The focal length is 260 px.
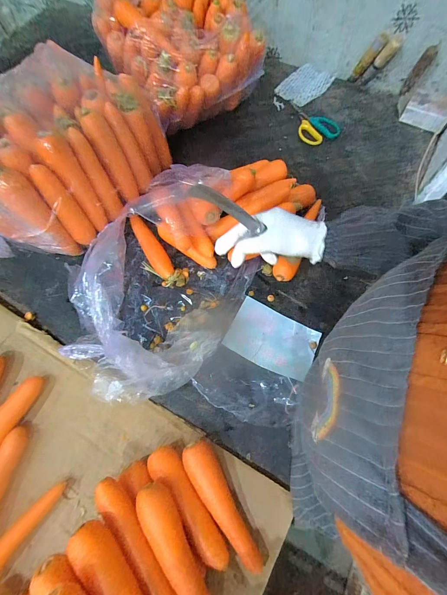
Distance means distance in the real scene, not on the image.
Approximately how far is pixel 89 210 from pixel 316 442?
18.33 inches

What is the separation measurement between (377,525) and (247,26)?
701mm

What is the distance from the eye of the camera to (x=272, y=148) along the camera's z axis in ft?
1.93

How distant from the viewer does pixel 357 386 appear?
0.596 ft

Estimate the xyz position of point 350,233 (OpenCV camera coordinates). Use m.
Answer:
(0.154, -0.078, 0.320)

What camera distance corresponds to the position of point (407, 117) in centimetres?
56.8

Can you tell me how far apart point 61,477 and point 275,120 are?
0.79 m

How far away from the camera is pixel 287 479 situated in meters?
0.37

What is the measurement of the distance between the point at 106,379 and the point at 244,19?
656 millimetres

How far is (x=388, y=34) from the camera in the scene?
53.4 centimetres

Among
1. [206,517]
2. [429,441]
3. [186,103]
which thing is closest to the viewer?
[429,441]

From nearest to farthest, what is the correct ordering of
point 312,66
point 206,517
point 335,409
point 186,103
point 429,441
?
point 429,441 → point 335,409 → point 206,517 → point 186,103 → point 312,66

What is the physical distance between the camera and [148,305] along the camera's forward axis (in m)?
0.47

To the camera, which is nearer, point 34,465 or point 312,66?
point 34,465

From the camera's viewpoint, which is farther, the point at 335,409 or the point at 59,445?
the point at 59,445

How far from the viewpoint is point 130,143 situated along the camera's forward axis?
0.46 meters

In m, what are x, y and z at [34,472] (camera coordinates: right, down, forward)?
(-0.273, 0.253, 0.379)

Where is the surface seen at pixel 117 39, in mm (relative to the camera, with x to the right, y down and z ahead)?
(-206, -503, 512)

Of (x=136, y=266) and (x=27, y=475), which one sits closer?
(x=27, y=475)

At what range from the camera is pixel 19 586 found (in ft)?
1.11

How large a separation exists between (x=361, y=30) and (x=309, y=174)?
0.31 metres

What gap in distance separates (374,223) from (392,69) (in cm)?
53.1

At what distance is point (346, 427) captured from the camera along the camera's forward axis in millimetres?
175
